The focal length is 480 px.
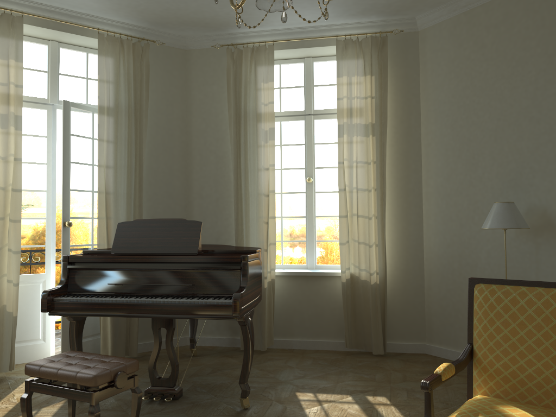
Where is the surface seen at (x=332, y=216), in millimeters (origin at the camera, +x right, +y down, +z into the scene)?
(644, 93, 5682)

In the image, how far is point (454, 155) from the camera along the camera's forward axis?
4889 millimetres

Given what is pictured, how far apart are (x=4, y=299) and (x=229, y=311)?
8.36 feet

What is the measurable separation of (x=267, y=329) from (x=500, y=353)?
10.6 feet

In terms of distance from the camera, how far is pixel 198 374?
14.7 ft

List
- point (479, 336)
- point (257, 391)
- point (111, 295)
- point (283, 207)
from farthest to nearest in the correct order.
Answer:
point (283, 207) → point (257, 391) → point (111, 295) → point (479, 336)

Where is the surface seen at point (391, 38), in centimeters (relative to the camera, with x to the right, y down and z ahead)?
(125, -188, 533)

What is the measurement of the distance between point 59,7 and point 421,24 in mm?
3766

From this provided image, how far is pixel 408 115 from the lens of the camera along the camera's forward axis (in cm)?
526

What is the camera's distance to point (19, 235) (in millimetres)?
4522

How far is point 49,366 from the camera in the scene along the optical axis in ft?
9.25

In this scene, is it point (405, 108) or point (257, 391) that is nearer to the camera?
point (257, 391)

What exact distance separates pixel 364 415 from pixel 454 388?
101 centimetres

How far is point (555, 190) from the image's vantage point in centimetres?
408

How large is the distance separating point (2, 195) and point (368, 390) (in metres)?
3.72

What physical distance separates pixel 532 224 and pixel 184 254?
9.87 ft

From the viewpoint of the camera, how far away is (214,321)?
5569 mm

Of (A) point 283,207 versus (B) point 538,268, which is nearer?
(B) point 538,268

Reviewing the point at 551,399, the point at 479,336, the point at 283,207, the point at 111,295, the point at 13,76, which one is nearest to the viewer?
the point at 551,399

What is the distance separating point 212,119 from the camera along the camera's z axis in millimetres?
5661

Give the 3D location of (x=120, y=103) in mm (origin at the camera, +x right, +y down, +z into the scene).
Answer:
(-1673, -1109, 5108)

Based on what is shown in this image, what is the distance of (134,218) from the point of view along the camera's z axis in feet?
16.9

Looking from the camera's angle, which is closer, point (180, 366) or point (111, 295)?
point (111, 295)
